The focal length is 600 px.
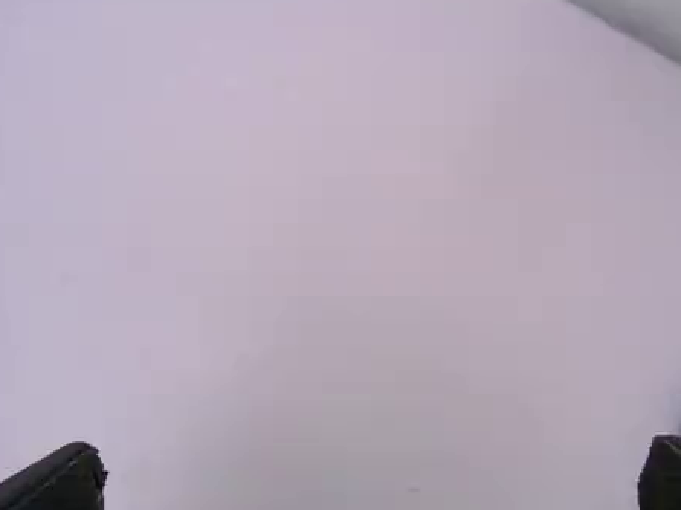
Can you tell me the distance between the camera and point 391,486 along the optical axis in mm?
288

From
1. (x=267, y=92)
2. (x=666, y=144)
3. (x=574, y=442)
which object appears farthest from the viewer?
(x=666, y=144)

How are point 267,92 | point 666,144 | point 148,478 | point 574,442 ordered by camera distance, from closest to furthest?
point 148,478
point 574,442
point 267,92
point 666,144

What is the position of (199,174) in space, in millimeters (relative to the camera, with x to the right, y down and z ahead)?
(-73, -42, 315)

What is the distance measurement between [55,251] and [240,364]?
0.340 ft

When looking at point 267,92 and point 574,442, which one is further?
point 267,92

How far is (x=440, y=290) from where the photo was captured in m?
0.319

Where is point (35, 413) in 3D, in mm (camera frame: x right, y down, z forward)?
(-136, 71, 274)

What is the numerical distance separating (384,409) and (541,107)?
20.6cm

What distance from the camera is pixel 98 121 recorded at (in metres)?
0.314

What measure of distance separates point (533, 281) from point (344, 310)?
10.8cm

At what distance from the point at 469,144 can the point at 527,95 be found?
54 mm

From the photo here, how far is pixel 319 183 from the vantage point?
0.324 m

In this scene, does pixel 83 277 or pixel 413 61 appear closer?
pixel 83 277

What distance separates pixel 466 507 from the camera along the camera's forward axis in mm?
291

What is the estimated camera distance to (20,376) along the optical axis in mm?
277

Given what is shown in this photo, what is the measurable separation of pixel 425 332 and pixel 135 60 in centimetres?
21.2

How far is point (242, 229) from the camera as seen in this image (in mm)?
311

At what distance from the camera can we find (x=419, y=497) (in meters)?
0.289

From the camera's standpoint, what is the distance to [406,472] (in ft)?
0.956

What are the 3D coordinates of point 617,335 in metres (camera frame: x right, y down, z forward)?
(0.156, 0.045, 0.328)

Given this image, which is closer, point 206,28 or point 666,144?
point 206,28

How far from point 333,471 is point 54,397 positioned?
5.21 inches
